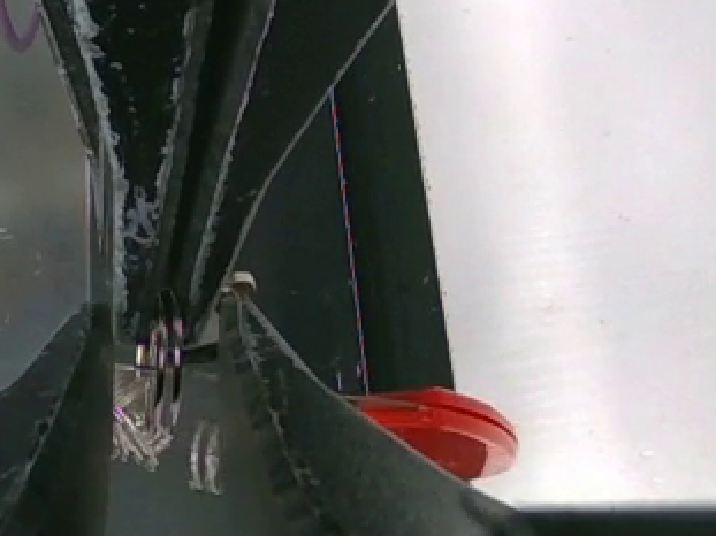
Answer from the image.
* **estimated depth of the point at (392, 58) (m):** 0.492
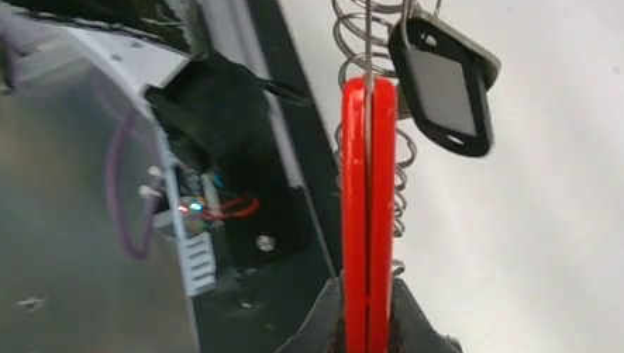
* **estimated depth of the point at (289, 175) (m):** 0.587
